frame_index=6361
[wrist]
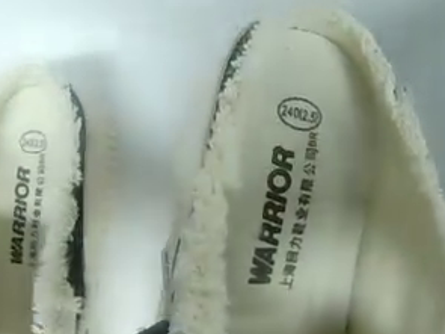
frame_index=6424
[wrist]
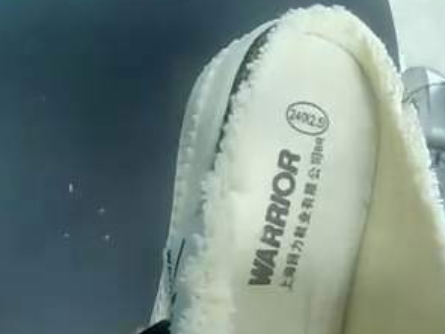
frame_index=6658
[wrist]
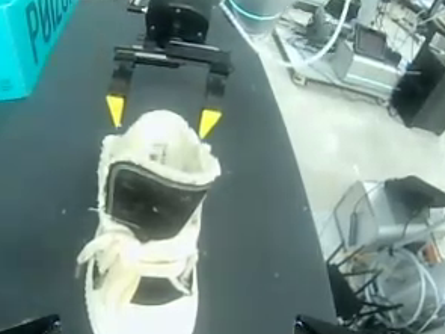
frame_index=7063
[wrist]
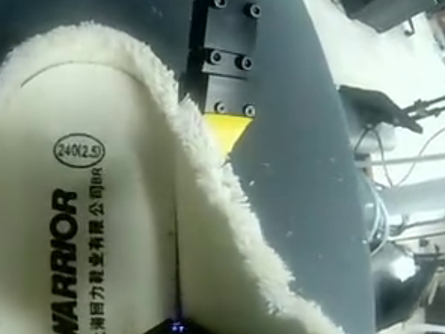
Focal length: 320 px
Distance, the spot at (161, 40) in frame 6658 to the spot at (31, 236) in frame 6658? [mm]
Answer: roughly 266 mm
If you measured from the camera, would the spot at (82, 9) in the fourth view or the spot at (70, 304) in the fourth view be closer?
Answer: the spot at (70, 304) in the fourth view
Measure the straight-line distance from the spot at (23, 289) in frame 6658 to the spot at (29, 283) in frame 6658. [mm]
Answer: roughly 10 mm
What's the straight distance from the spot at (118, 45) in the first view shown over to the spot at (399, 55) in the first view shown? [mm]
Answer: roughly 273 mm
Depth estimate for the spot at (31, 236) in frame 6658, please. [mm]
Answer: roughly 313 mm
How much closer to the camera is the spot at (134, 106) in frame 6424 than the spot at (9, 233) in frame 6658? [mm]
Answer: 61 mm
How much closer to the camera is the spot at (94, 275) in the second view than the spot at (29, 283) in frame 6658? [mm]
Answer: 65 mm
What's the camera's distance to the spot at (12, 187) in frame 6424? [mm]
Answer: roughly 205 mm
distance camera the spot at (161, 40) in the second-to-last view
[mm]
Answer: roughly 316 mm
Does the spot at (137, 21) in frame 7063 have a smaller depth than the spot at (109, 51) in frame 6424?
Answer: yes
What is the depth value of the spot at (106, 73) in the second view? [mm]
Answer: roughly 245 mm
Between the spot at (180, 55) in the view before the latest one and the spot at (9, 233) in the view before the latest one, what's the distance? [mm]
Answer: roughly 280 mm
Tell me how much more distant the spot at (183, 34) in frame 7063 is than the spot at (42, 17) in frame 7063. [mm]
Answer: roughly 67 mm
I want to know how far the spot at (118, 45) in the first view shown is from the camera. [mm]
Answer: roughly 219 mm
